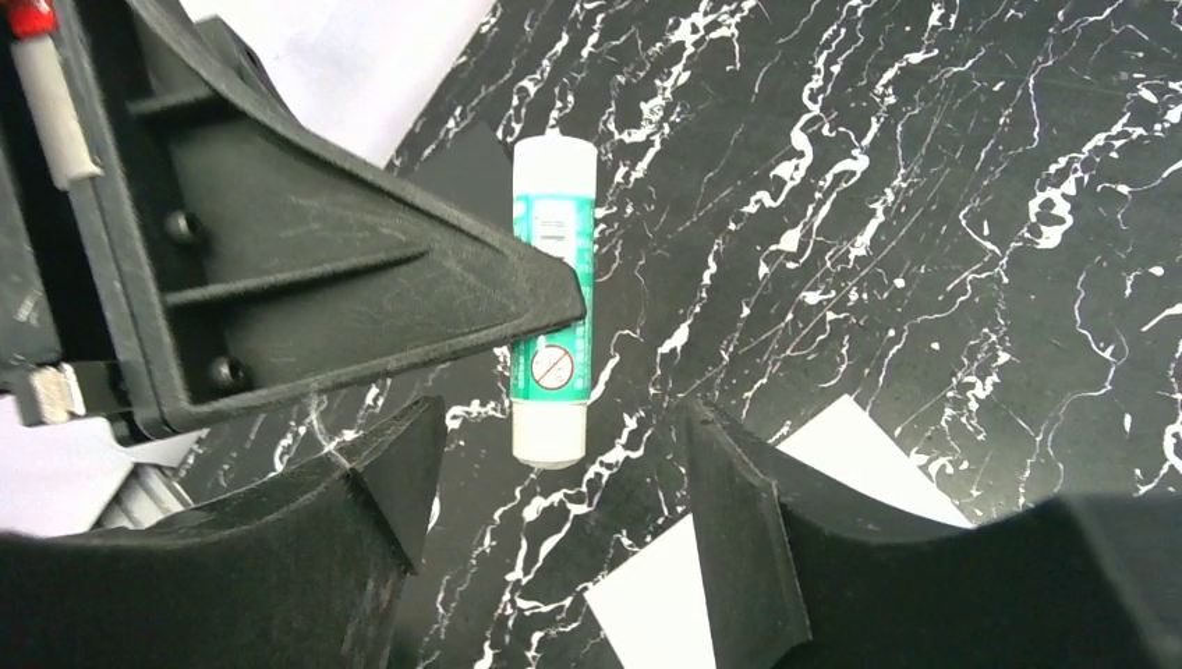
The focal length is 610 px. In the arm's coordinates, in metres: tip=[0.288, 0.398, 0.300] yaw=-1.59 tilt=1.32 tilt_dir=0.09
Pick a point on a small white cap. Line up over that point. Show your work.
Small white cap: at (548, 421)
Where the gripper would land: (560, 412)
Error right in the picture: about 0.002 m
Error up in the picture: about -0.006 m
Picture right, in the arm's axes = (cos(yaw), sin(yaw)) = (cos(-1.59), sin(-1.59)) = (-0.019, -1.000)
Picture up, in the arm's axes = (-sin(yaw), cos(yaw)) = (1.000, -0.019)
Move = error right * picture right + error up * picture up = 0.002 * (-0.019, -1.000) + (-0.006) * (1.000, -0.019) = (-0.006, -0.002) m
Target = tip + move = (0.288, 0.398) + (-0.006, -0.002) = (0.282, 0.396) m
Distance to move = sqrt((-0.006)^2 + (-0.002)^2) = 0.006 m
Lined up before the move (within 0.02 m)? 0.006 < 0.02, so yes
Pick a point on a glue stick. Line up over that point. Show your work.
Glue stick: at (552, 156)
Where the gripper would land: (560, 412)
Error right in the picture: about 0.013 m
Error up in the picture: about 0.049 m
Picture right, in the arm's axes = (cos(yaw), sin(yaw)) = (cos(-1.59), sin(-1.59)) = (-0.019, -1.000)
Picture up, in the arm's axes = (-sin(yaw), cos(yaw)) = (1.000, -0.019)
Move = error right * picture right + error up * picture up = 0.013 * (-0.019, -1.000) + 0.049 * (1.000, -0.019) = (0.049, -0.014) m
Target = tip + move = (0.288, 0.398) + (0.049, -0.014) = (0.337, 0.384) m
Distance to move = sqrt(0.049^2 + (-0.014)^2) = 0.051 m
Lined up before the move (within 0.02 m)? 0.051 >= 0.02, so no
